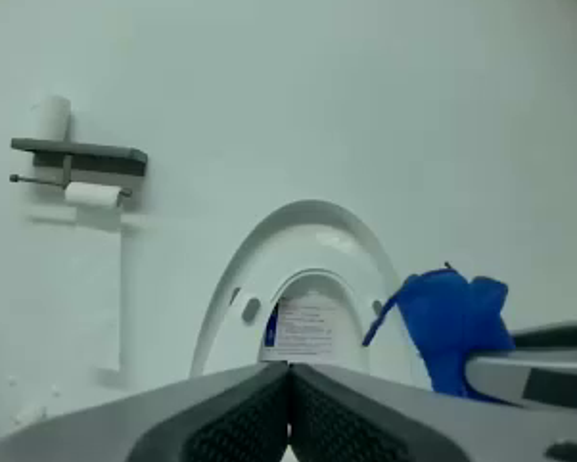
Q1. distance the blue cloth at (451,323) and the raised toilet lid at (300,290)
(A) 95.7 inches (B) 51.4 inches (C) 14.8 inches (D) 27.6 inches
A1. C

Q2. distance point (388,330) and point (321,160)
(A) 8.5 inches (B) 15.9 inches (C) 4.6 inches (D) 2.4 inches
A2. B

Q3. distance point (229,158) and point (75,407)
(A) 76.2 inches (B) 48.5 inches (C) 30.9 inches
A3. C

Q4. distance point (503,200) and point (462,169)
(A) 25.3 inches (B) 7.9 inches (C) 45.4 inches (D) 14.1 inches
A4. B

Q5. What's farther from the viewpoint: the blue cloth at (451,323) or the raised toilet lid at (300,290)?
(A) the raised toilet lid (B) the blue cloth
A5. A

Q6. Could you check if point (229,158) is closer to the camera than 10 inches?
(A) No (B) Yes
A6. A

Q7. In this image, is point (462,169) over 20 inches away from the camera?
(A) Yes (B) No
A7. A

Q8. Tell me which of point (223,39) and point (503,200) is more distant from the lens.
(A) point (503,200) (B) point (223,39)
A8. A

